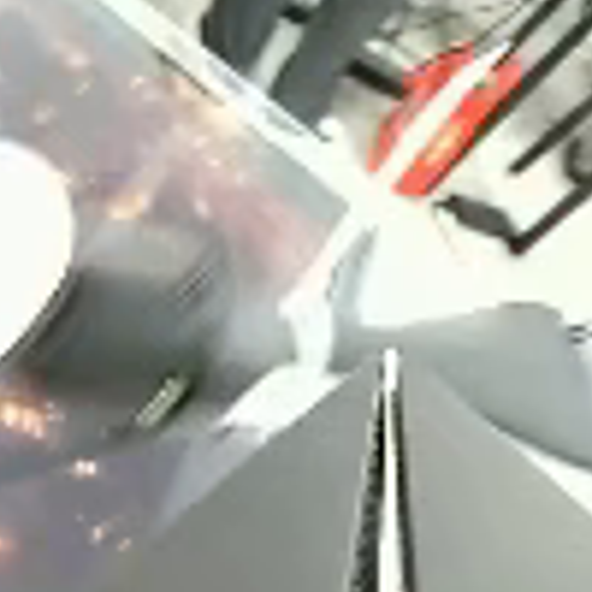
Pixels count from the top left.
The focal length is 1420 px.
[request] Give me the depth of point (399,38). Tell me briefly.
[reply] The z-distance from the camera to point (399,38) is 3.45 m.
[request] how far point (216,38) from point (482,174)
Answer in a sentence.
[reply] In the real scene, point (216,38) and point (482,174) are separated by 0.97 m, point to point.
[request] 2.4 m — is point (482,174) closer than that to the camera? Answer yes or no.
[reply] no
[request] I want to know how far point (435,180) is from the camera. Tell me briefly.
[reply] Point (435,180) appears at a camera distance of 2.97 m.
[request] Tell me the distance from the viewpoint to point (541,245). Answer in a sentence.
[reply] From the look of it, point (541,245) is 3.26 m from the camera.
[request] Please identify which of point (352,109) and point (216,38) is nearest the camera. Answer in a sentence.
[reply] Looking at point (352,109) and point (216,38), the camera sits closer to point (216,38).
